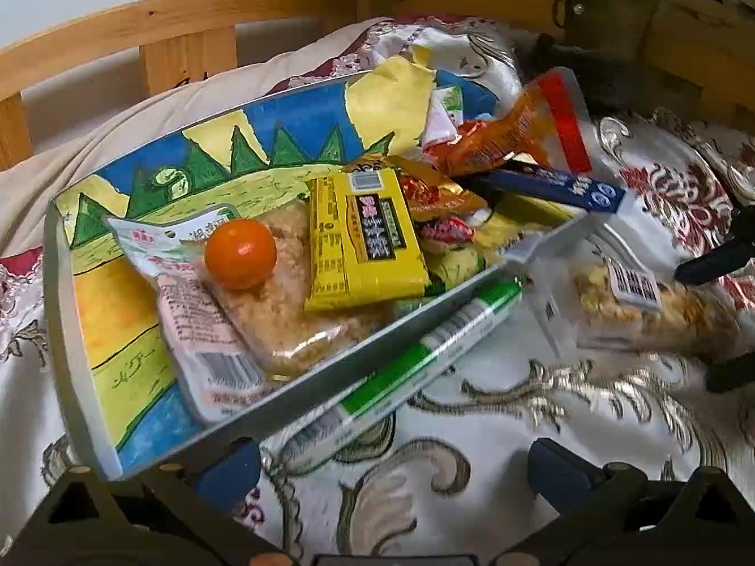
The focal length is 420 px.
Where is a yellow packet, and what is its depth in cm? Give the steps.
Location: (368, 257)
Edges: (311, 243), (413, 231)
Apparent size = √((413 − 311)² + (243 − 231)²) = 103 px
True size ≈ 4.9 cm
Distance from the camera = focal length × true size ÷ apparent size = 420 × 4.9 ÷ 103 = 20.0 cm
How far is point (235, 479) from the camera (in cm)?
11.5
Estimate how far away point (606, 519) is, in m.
0.068
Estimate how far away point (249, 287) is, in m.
0.184
